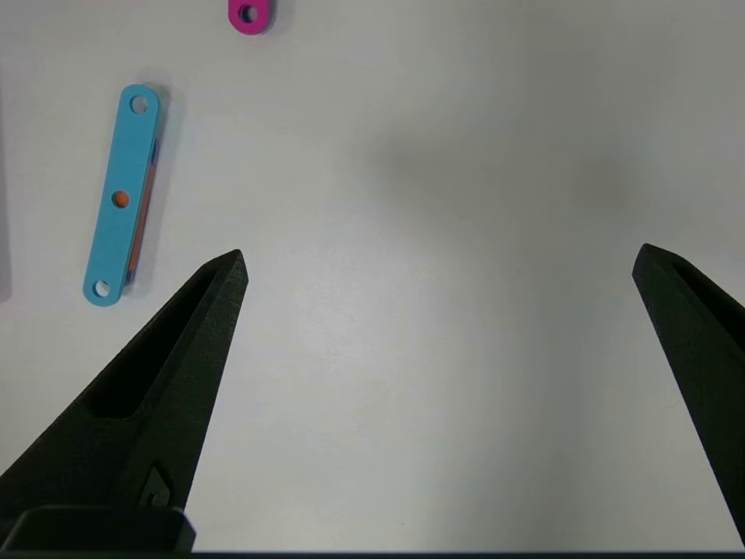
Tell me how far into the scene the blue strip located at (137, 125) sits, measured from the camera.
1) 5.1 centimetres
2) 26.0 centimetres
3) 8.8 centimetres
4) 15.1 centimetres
2

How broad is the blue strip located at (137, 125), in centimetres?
2.1 centimetres

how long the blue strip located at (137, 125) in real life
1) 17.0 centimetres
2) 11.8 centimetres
2

